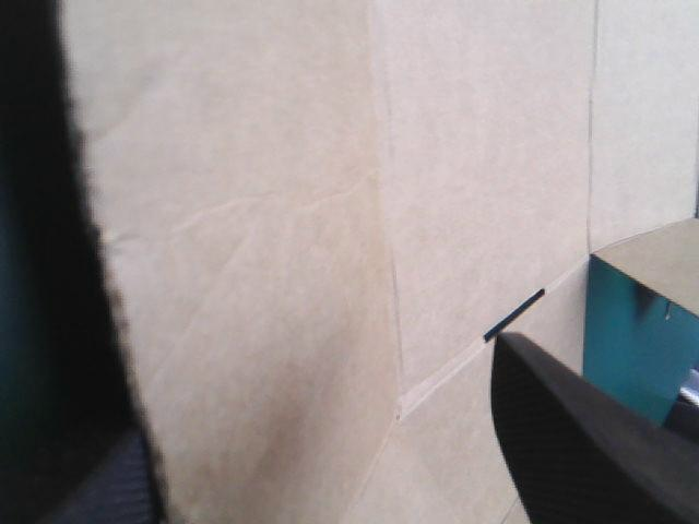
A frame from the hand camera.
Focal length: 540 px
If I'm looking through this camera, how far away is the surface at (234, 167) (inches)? approx. 5.0 in
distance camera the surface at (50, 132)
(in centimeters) approx. 9.9 cm
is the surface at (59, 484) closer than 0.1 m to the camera yes
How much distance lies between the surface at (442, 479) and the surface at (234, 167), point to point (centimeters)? approx. 16.2 cm
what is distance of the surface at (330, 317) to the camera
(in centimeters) approx. 15.8 cm
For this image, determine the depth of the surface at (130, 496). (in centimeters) approx. 8.0 cm
